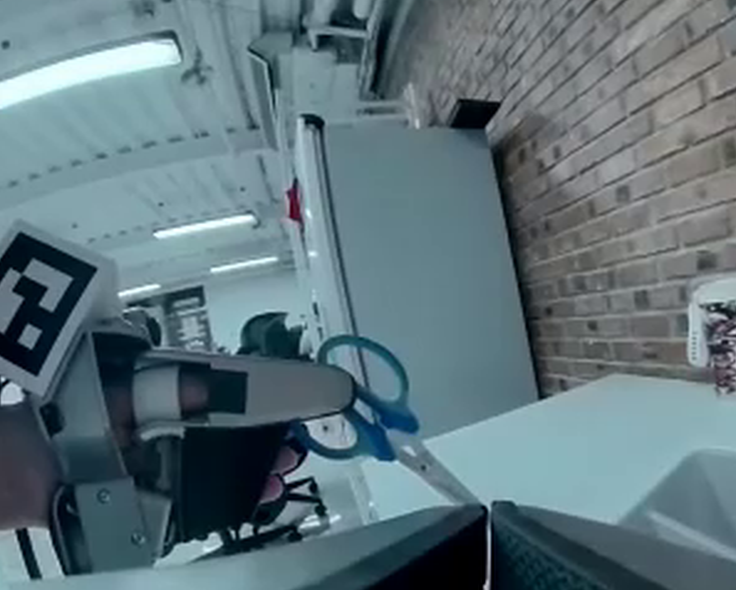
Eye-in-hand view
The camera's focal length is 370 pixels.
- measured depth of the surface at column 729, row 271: 0.42 m
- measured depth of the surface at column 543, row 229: 0.95 m
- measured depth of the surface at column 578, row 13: 0.66 m
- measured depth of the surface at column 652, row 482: 0.29 m
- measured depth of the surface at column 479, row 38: 1.11 m
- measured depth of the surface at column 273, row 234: 4.32 m
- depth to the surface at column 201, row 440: 0.20 m
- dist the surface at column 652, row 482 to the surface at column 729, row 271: 0.40 m
